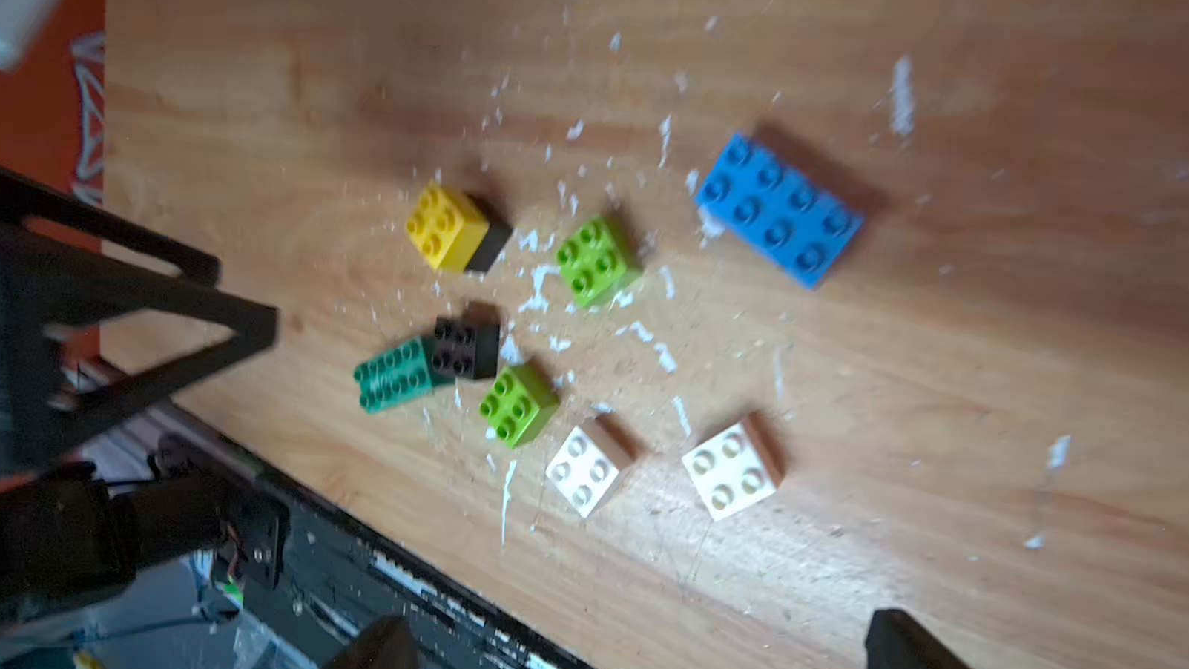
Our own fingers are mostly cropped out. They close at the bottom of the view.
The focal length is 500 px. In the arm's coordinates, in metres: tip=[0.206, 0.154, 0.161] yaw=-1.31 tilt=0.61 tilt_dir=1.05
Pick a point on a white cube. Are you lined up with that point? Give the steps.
White cube: at (592, 460)
Where the gripper would land if lowered straight down: (786, 458)
Gap right in the image ≈ -0.093 m
Gap up in the image ≈ -0.006 m
Image right, in the arm's axes = (cos(yaw), sin(yaw)) = (cos(-1.31), sin(-1.31)) = (0.258, -0.966)
Image up, in the arm's axes = (-sin(yaw), cos(yaw)) = (0.966, 0.258)
Move = gap right * image right + gap up * image up = -0.093 * (0.258, -0.966) + (-0.006) * (0.966, 0.258) = (-0.030, 0.088) m
New position = tip + move = (0.206, 0.154) + (-0.030, 0.088) = (0.176, 0.242) m
Length of the move = sqrt((-0.030)^2 + 0.088^2) = 0.093 m
Lined up (within 0.02 m)? 0.093 >= 0.02, so no
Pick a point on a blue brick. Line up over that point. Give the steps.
Blue brick: at (790, 219)
Where the gripper would land if lowered straight down: (786, 458)
Gap right in the image ≈ 0.004 m
Gap up in the image ≈ 0.097 m
Image right, in the arm's axes = (cos(yaw), sin(yaw)) = (cos(-1.31), sin(-1.31)) = (0.258, -0.966)
Image up, in the arm's axes = (-sin(yaw), cos(yaw)) = (0.966, 0.258)
Move = gap right * image right + gap up * image up = 0.004 * (0.258, -0.966) + 0.097 * (0.966, 0.258) = (0.095, 0.021) m
New position = tip + move = (0.206, 0.154) + (0.095, 0.021) = (0.301, 0.175) m
Length of the move = sqrt(0.095^2 + 0.021^2) = 0.097 m
Already lined up (within 0.02 m)? 0.097 >= 0.02, so no
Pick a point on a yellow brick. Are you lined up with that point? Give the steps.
Yellow brick: at (449, 228)
Where the gripper would land if lowered straight down: (786, 458)
Gap right in the image ≈ -0.164 m
Gap up in the image ≈ 0.104 m
Image right, in the arm's axes = (cos(yaw), sin(yaw)) = (cos(-1.31), sin(-1.31)) = (0.258, -0.966)
Image up, in the arm's axes = (-sin(yaw), cos(yaw)) = (0.966, 0.258)
Move = gap right * image right + gap up * image up = -0.164 * (0.258, -0.966) + 0.104 * (0.966, 0.258) = (0.058, 0.185) m
New position = tip + move = (0.206, 0.154) + (0.058, 0.185) = (0.264, 0.339) m
Length of the move = sqrt(0.058^2 + 0.185^2) = 0.194 m
Lined up (within 0.02 m)? 0.194 >= 0.02, so no
